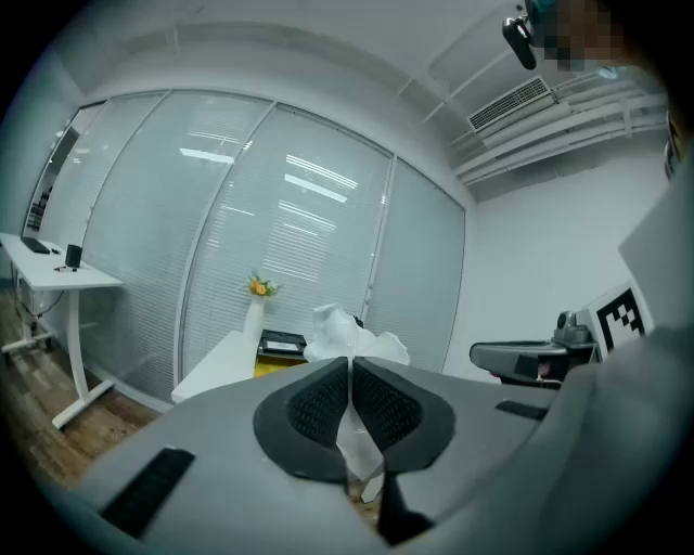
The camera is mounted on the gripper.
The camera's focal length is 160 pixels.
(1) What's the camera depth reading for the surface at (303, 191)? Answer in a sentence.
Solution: The surface at (303, 191) sits about 0.95 metres away.
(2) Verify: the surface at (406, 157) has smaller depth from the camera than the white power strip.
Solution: I can't tell, because I don't see any white power strip.
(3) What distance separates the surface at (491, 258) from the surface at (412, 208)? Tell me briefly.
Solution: Looks like 1.05 metres.
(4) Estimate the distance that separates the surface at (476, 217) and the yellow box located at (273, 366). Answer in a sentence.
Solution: My estimate is 2.49 metres.
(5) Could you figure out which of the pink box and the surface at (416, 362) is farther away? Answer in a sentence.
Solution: I can't find the pink box in this picture.
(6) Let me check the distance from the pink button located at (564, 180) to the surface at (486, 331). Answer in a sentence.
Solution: I can't spot any pink button.
